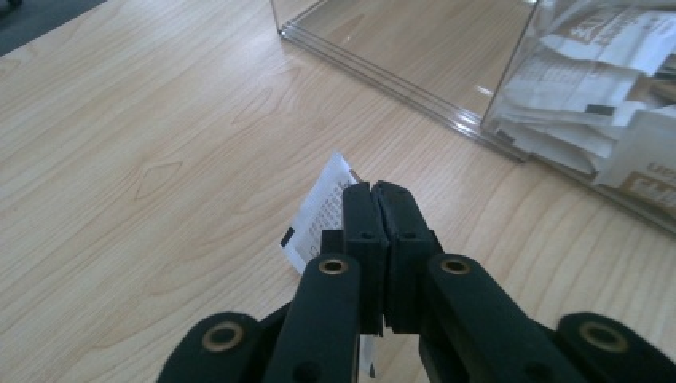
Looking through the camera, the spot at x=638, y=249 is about 161 millimeters away.
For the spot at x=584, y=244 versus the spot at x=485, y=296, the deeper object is the spot at x=584, y=244.
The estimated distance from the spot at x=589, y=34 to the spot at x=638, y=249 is 104 millimeters.
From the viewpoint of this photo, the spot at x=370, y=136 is 202 millimeters away.
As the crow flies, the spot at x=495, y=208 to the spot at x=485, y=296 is 124 millimeters.
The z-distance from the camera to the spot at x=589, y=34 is 163 millimeters.
